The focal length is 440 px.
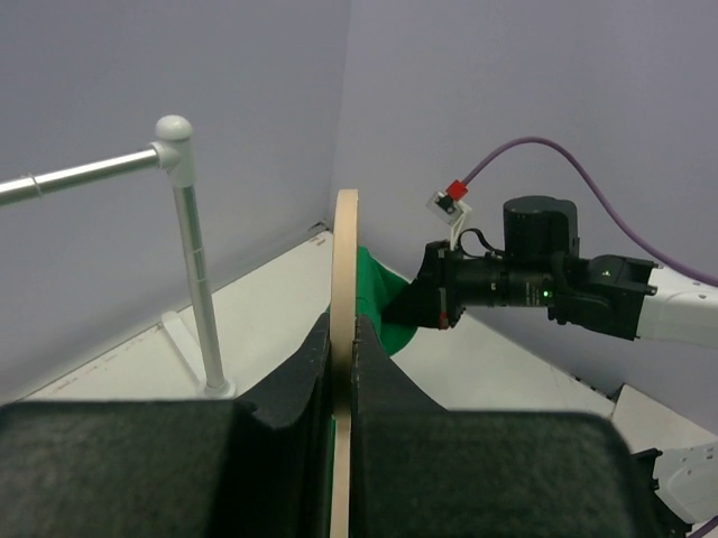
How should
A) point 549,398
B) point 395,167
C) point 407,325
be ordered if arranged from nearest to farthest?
1. point 407,325
2. point 549,398
3. point 395,167

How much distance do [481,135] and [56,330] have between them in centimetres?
75.8

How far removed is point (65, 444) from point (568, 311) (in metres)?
0.46

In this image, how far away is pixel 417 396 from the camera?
8.8 cm

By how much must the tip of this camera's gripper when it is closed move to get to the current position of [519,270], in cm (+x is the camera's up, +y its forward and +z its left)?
(2.6, 31.6, -17.2)

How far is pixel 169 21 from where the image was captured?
0.56 metres

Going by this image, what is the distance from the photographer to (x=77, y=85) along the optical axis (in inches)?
20.14

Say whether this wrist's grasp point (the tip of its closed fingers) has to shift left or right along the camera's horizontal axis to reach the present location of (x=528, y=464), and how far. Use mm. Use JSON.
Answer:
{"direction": "right", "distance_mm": 20}

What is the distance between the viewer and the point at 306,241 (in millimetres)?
1007

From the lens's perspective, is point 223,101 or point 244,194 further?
point 244,194

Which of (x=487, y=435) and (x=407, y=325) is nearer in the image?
(x=487, y=435)

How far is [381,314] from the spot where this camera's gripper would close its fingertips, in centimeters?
40.6

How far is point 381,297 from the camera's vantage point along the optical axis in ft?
1.80

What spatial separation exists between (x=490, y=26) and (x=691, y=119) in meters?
0.32

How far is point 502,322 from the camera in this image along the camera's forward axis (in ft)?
2.93

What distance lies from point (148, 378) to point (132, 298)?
0.491ft

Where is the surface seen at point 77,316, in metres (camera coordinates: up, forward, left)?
(-0.069, 0.670, 0.446)

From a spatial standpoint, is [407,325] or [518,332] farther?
[518,332]

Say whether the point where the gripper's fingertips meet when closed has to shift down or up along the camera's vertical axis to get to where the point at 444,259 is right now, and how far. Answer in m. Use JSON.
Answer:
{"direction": "up", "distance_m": 0.039}

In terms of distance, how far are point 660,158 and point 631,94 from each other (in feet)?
0.33

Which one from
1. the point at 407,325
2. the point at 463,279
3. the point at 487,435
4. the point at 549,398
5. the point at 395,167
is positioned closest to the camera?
the point at 487,435

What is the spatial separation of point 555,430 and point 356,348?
81 millimetres

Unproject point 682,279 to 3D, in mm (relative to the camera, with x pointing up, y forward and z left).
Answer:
(-7, 405, -297)

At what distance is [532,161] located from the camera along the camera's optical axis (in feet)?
2.42

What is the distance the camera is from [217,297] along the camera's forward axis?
825mm

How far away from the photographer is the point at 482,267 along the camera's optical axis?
484 mm

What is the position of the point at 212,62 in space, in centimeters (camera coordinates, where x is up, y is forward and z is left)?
(30.9, 63.6, 22.5)
